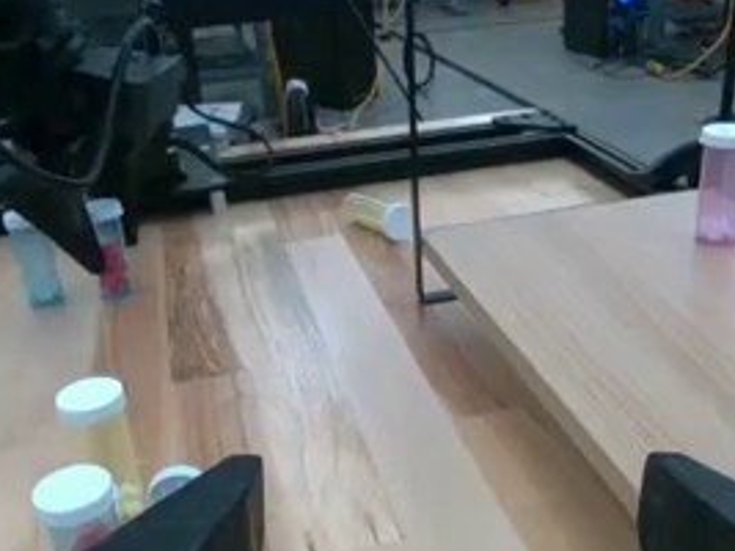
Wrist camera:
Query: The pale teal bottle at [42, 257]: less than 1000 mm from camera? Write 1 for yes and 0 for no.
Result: 1
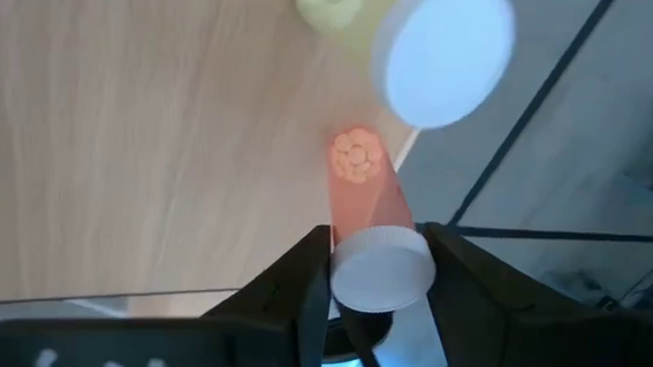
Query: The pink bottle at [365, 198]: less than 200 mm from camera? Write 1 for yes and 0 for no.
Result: 1
